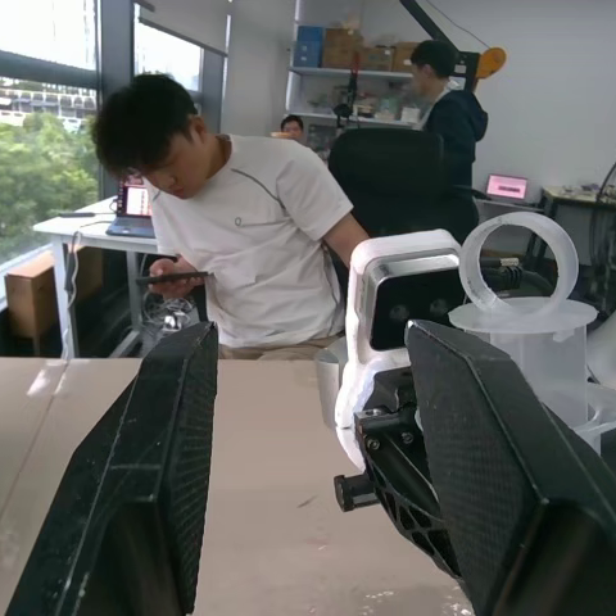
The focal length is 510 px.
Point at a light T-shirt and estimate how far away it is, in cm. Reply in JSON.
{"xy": [253, 230], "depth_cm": 109.7}
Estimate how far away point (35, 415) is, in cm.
56.9
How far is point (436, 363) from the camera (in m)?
0.088
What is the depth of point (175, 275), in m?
1.031
